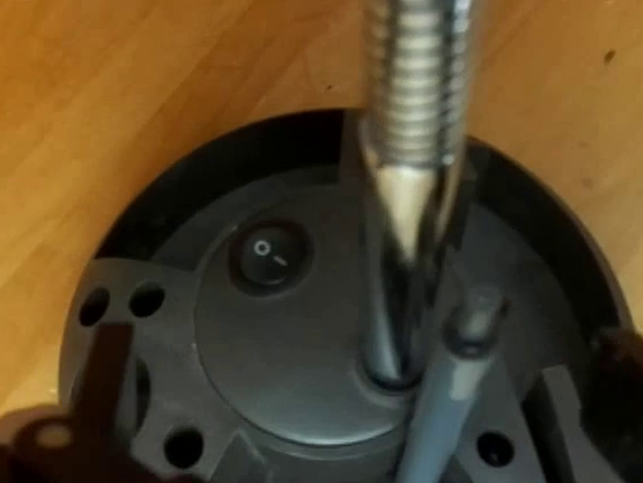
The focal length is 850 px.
Determine whether the round switch @ (271, 244) is wider than 8 millimetres. Yes or no?
yes
depth from camera for the round switch @ (271, 244)
Roughly is fine. Don't use digits.
two hundred four millimetres
